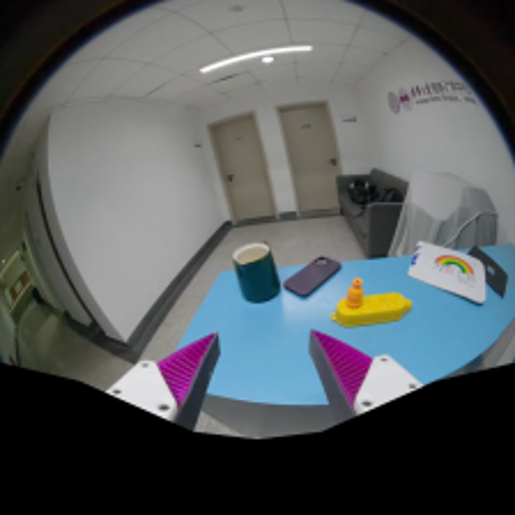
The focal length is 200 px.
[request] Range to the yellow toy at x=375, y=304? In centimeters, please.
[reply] 34.0 cm.
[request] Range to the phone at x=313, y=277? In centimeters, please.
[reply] 50.1 cm.
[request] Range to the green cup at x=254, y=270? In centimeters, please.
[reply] 43.6 cm.
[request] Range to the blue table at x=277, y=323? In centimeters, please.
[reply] 40.8 cm.
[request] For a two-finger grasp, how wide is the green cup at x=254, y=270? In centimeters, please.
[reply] 8.9 cm.
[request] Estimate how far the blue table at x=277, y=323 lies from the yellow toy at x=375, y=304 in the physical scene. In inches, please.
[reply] 8.2 in.
